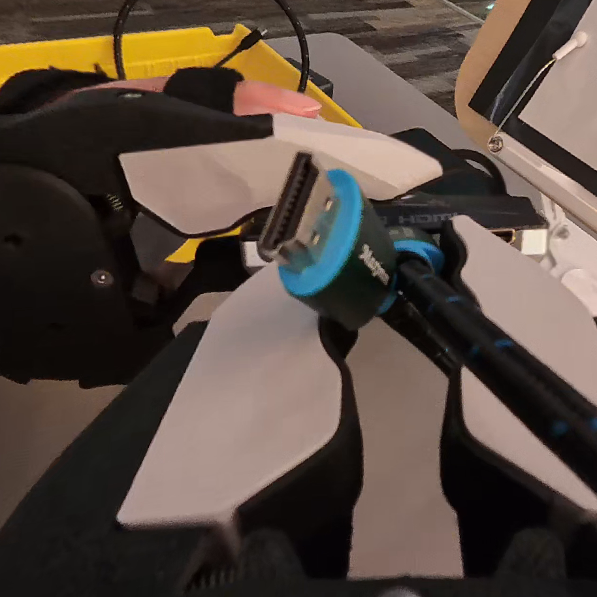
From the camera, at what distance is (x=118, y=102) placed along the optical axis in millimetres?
140

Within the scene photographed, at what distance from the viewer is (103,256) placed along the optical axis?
0.162 m

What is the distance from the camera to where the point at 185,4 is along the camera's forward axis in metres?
2.606

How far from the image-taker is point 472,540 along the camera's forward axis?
31.6 cm

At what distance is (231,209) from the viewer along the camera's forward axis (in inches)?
6.24

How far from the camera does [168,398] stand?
0.283 feet

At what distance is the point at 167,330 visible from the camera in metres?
0.183

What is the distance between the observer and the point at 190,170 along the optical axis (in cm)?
15.1
